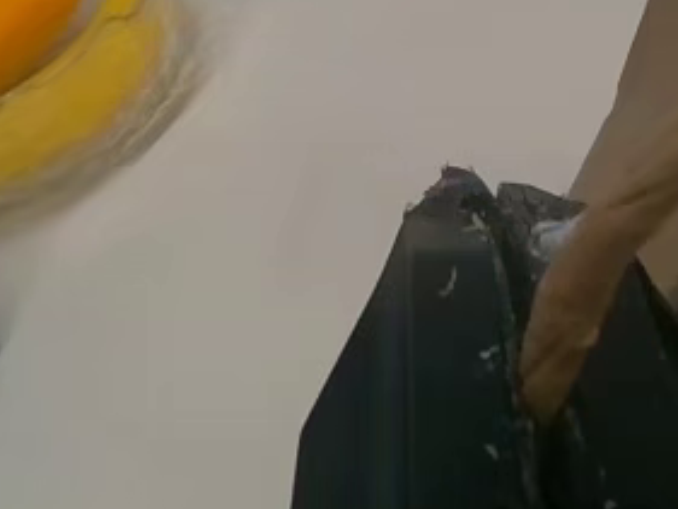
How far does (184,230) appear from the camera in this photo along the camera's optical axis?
1.230 ft

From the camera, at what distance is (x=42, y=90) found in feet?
1.23

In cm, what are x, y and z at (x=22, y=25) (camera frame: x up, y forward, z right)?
(10.5, 43.8, -14.4)

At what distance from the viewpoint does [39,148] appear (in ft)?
1.25

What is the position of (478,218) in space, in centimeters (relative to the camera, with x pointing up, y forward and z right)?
(0.3, 7.7, 1.1)

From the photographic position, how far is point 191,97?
1.389 ft

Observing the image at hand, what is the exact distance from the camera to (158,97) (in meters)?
0.41

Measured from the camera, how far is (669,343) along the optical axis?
0.213 feet

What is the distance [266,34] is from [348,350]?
15.11 inches

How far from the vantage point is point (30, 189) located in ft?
1.29

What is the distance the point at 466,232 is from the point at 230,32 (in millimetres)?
390

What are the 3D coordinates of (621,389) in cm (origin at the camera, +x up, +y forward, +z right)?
(-0.9, 6.1, 1.8)

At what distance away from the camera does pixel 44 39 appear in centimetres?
44.6

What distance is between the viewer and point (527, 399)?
0.205 ft
